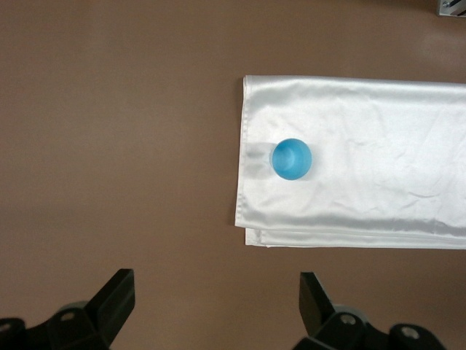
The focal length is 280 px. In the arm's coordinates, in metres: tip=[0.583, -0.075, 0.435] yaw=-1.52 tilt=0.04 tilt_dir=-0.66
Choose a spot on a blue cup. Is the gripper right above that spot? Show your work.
Blue cup: pixel (292, 156)
Where the gripper would land: (226, 195)
Offset right in the image ≈ 0.126 m
Offset up in the image ≈ 0.078 m
Image right, in the arm's axes = (cos(yaw), sin(yaw)) = (cos(-1.52), sin(-1.52)) = (0.051, -0.999)
Image up, in the arm's axes = (-sin(yaw), cos(yaw)) = (0.999, 0.051)
Move = offset right × image right + offset up × image up = 0.126 × (0.051, -0.999) + 0.078 × (0.999, 0.051) = (0.084, -0.122) m
Target = tip + move = (0.583, -0.075) + (0.084, -0.122) = (0.667, -0.197) m
Distance to move = √(0.084² + (-0.122)²) = 0.148 m
Lined up (within 0.02 m)? 0.148 ≥ 0.02, so no
